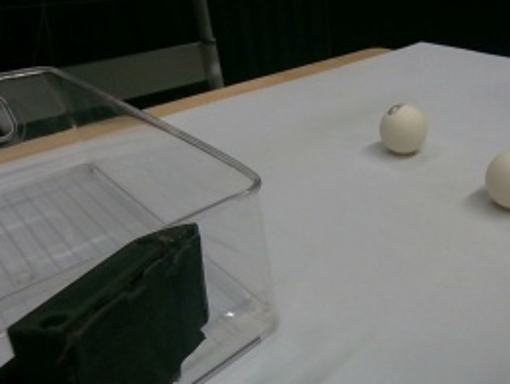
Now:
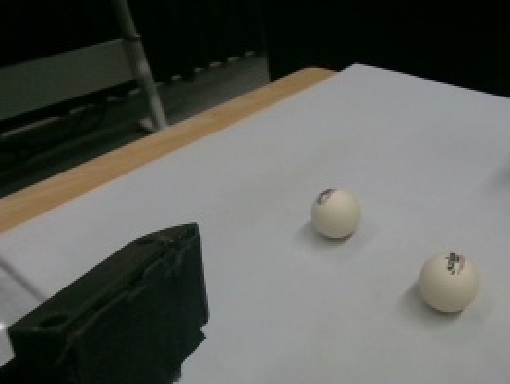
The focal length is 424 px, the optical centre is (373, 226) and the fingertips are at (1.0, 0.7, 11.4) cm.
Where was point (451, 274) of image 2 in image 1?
out of view
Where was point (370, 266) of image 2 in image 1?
[436, 175]
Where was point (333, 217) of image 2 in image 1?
[402, 127]
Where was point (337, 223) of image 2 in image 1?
[405, 133]
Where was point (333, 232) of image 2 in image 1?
[401, 146]
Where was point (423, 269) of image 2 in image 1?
[490, 165]
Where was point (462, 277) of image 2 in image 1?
out of view
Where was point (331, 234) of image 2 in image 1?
[399, 149]
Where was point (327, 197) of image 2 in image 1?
[397, 109]
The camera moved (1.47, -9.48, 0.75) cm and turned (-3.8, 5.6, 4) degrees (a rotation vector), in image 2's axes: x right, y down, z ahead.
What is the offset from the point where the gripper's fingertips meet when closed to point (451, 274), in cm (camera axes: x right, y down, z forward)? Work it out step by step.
Same point in image 1: out of view, so can't triangulate
Depth ≈ 26.9 cm
Right of the camera = (x - centre x) × depth / focal length = (451 - 373) × 26.9 / 424 = 4.9 cm
Down from the camera = (y - centre y) × depth / focal length = (274 - 226) × 26.9 / 424 = 3.0 cm
Offset = (right, down, depth) - fingertips = (4.9, 3.0, 26.9) - (1.0, 0.7, 11.4) = (3.9, 2.3, 15.5) cm
Between the fingers? no
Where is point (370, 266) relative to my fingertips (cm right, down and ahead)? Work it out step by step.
Same point in image 1: (436, 175)
Lens distortion: small
Without the rotation = (436, 175) rotated by (3.8, -5.6, -4) degrees = (390, 144)
Parallax in y = 144 - 266 = -122 px
Pixels from centre = 144 - 226 = -82 px
Depth = (focal length × move down - pixels from centre × move ahead) / parallax = (424 × (-9.48) - (-82) × 0.75) / (-122) = (-4019.52 - (-61.5)) / (-122) = -3958.02 / (-122) = 32.4 cm
Right of the camera = (x - centre x) × depth / focal length = (370 - 373) × 32.4 / 424 = -0.2 cm
Down from the camera = (y - centre y) × depth / focal length = (266 - 226) × 32.4 / 424 = 3.1 cm
Offset = (right, down, depth) - fingertips = (-0.2, 3.1, 32.4) - (1.0, 0.7, 11.4) = (-1.2, 2.4, 21.0) cm
Between the fingers? no
